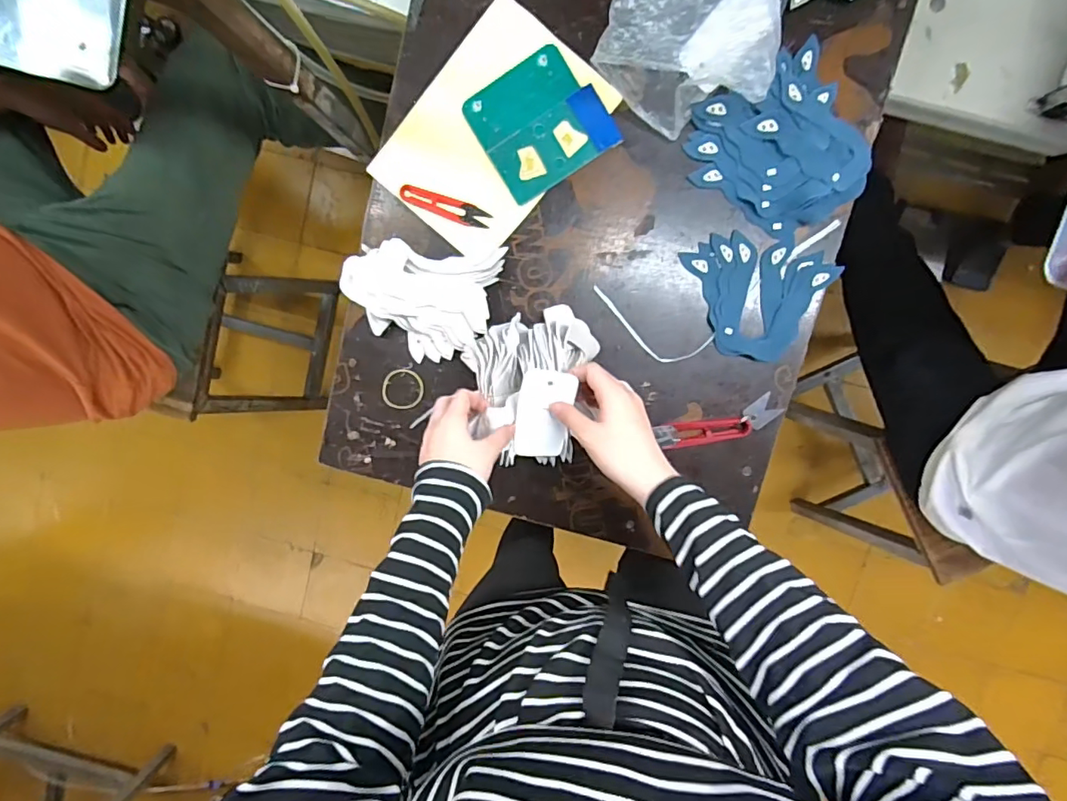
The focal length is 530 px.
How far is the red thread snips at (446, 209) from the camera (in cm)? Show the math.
Edges: (399, 188), (491, 217)
True size ≈ 10.4 cm
Size in the image = sqrt((491 - 399)^2 + (217 - 188)^2) = 96 px
Depth = focal length * true size / size in the image = 530 * 10.4 / 96 = 57.4 cm
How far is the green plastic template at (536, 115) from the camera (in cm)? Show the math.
Edges: (500, 75), (568, 176)
True size ≈ 12.9 cm
Size in the image = sqrt((568 - 500)^2 + (176 - 75)^2) = 122 px
Depth = focal length * true size / size in the image = 530 * 12.9 / 122 = 56.0 cm
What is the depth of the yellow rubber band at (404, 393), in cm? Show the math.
Edges: (381, 389), (424, 389)
True size ≈ 5.0 cm
Size in the image = 424 - 381 = 43 px
Depth = focal length * true size / size in the image = 530 * 5.0 / 43 = 61.6 cm
